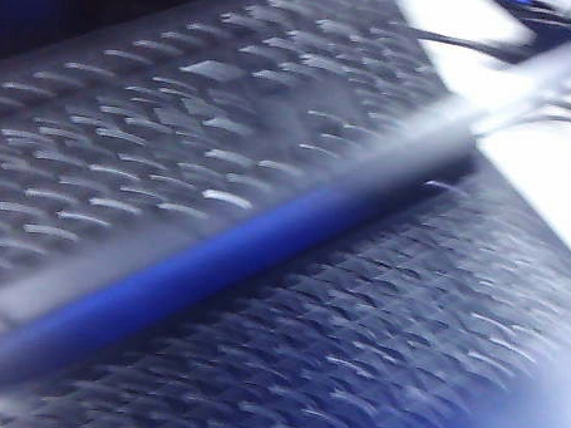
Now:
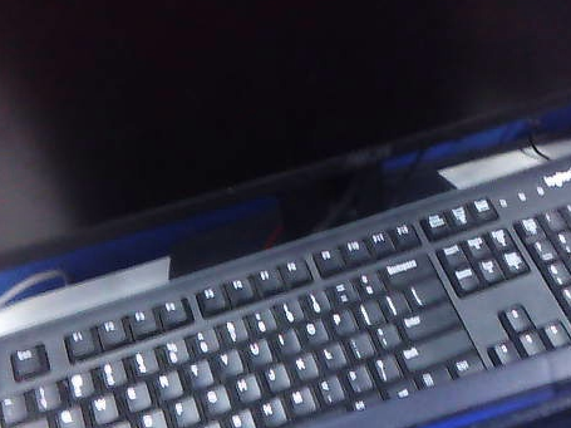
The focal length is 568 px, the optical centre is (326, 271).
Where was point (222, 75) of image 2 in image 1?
out of view
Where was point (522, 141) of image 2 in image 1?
out of view
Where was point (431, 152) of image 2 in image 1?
out of view
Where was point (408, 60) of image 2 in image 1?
out of view
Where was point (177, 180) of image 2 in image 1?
out of view
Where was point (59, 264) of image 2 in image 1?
out of view
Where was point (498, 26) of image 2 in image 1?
out of view
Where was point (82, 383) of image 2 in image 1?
out of view
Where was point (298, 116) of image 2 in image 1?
out of view
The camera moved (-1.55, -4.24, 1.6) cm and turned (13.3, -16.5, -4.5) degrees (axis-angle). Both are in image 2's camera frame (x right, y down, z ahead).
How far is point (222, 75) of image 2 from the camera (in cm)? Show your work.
In image 1: out of view, so can't triangulate
Depth by eye ~ 26.7 cm
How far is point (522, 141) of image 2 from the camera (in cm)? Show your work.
In image 1: out of view, so can't triangulate
Depth by eye ~ 57.2 cm
